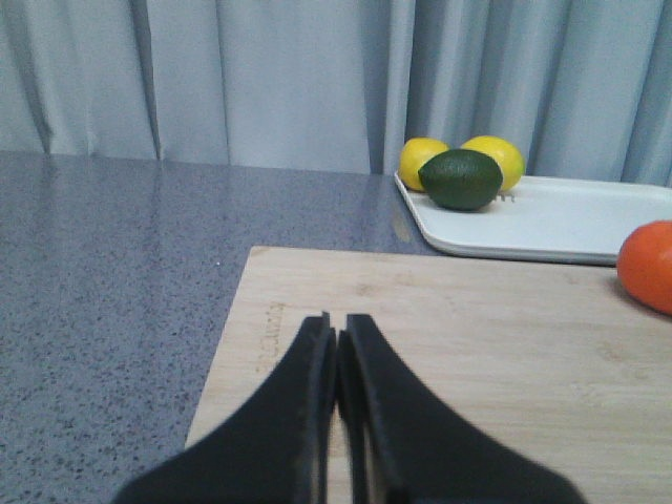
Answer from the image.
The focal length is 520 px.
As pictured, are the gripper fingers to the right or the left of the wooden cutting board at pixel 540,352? Left
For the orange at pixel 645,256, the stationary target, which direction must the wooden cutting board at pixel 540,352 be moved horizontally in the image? Right
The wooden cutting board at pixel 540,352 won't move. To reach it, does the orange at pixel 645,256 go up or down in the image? Down
